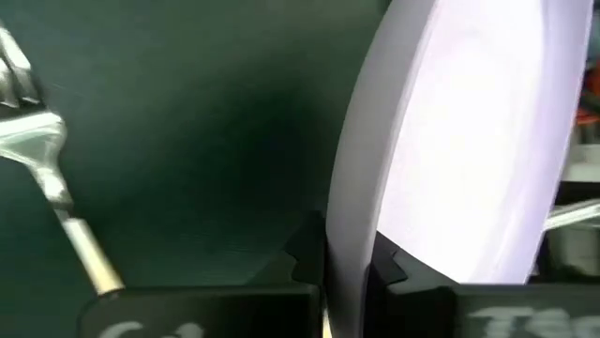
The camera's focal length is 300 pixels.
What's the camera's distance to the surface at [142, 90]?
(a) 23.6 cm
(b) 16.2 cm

(b)

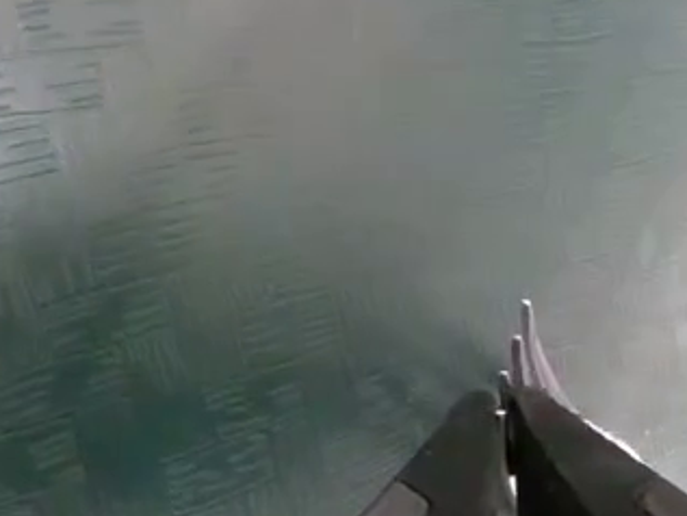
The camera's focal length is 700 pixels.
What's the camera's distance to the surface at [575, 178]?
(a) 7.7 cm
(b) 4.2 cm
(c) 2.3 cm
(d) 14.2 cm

(d)

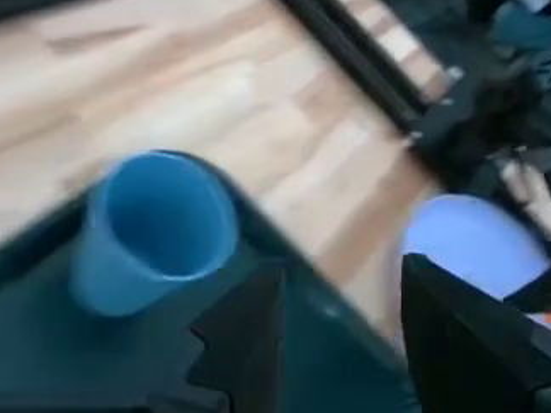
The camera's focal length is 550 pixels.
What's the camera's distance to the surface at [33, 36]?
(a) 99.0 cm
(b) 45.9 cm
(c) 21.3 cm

(b)

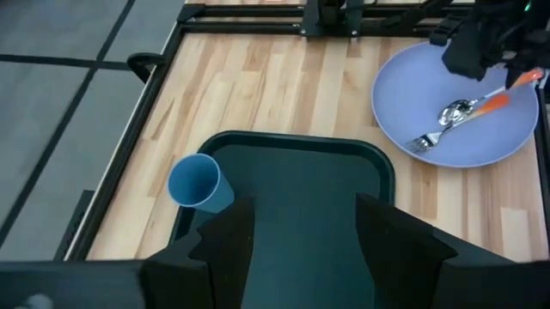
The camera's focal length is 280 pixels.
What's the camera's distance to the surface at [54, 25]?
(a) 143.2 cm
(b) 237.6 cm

(b)

